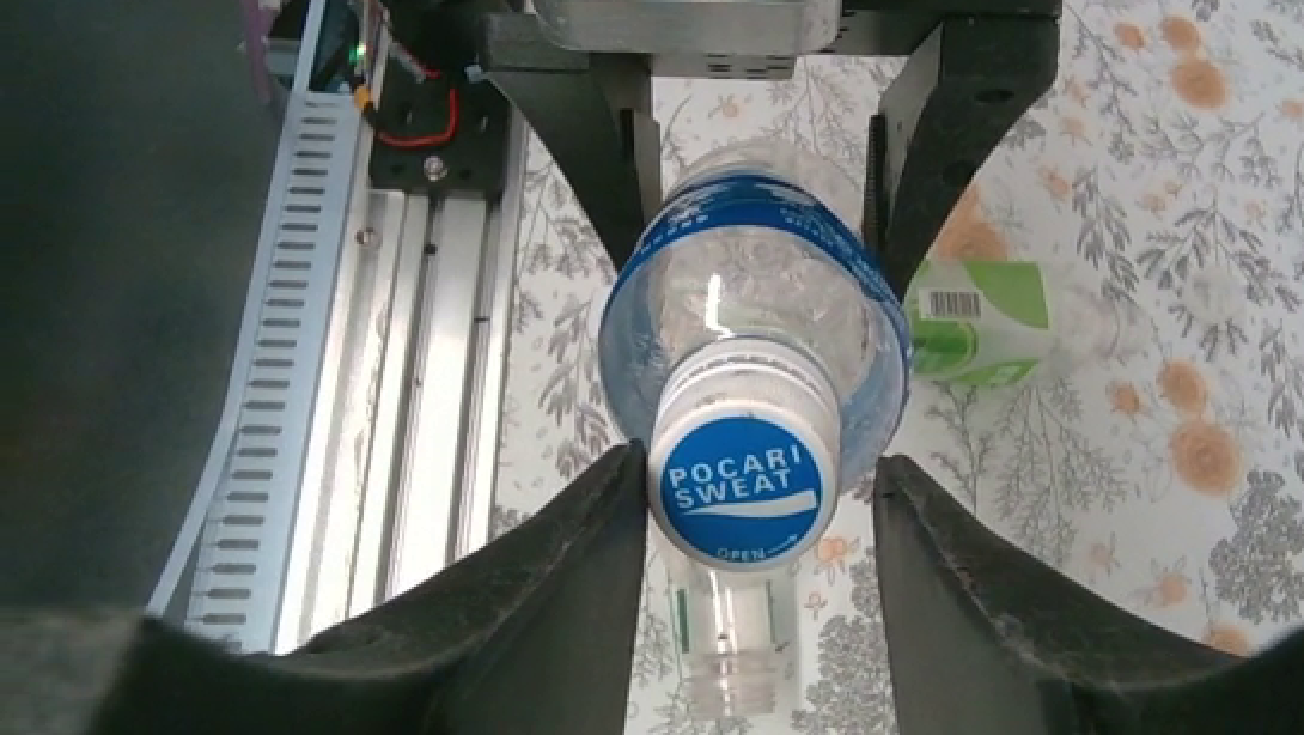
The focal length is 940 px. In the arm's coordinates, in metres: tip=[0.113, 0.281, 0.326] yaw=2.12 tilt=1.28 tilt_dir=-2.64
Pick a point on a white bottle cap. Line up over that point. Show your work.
White bottle cap: at (747, 427)
Spot straight below the gripper: (759, 474)
Gap right in the picture ≈ -0.004 m
Gap up in the picture ≈ 0.003 m
Picture right, in the arm's axes = (cos(yaw), sin(yaw)) = (cos(2.12), sin(2.12)) = (-0.522, 0.853)
Picture up, in the arm's axes = (-sin(yaw), cos(yaw)) = (-0.853, -0.522)
Move = gap right × picture right + gap up × picture up = -0.004 × (-0.522, 0.853) + 0.003 × (-0.853, -0.522) = (0.000, -0.005) m
Goal = tip + move = (0.113, 0.281) + (0.000, -0.005) = (0.113, 0.276) m
Length of the move = √(0.000² + (-0.005)²) = 0.005 m
Lined up before the move (within 0.02 m)? 0.005 < 0.02, so yes
